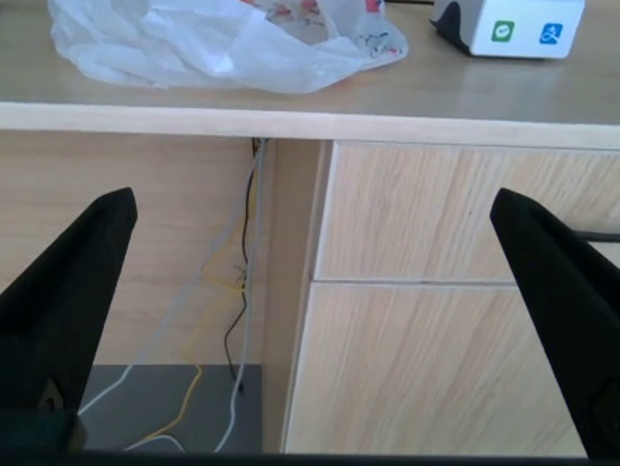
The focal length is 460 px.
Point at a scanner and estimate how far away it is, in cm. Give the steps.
Location: (509, 10)
Endpoints: (435, 5), (584, 12)
Apparent size = √((584 - 435)² + (12 - 5)²) = 149 px
Physical size ≈ 13.2 cm
Distance from the camera = focal length · physical size / apparent size = 460 · 13.2 / 149 = 40.8 cm
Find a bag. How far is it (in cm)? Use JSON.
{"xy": [214, 37], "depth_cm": 25.4}
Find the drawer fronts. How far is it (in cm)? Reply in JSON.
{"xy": [468, 241], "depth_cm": 40.9}
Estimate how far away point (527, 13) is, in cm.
40.4
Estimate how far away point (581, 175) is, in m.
0.37
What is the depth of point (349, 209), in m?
0.38
